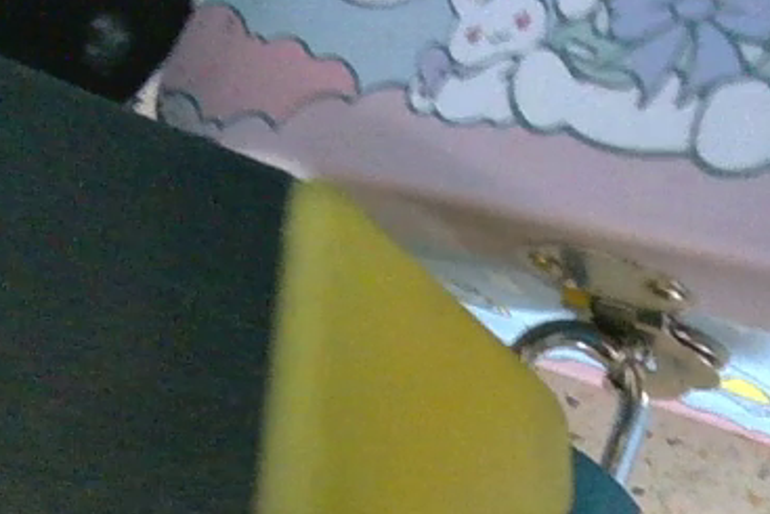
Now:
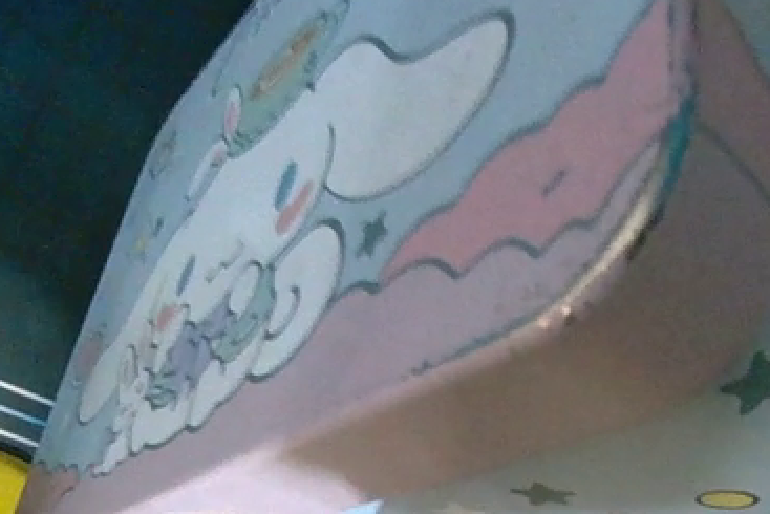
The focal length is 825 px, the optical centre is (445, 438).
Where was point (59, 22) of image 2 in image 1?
out of view
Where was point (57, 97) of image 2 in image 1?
out of view
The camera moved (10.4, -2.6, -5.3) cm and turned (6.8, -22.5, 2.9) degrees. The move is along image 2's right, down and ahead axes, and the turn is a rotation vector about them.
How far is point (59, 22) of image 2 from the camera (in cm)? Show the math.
Same point in image 1: out of view, so can't triangulate
Depth ~ 57.0 cm
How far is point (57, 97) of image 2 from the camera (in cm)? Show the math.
Same point in image 1: out of view, so can't triangulate
Depth ~ 58.5 cm
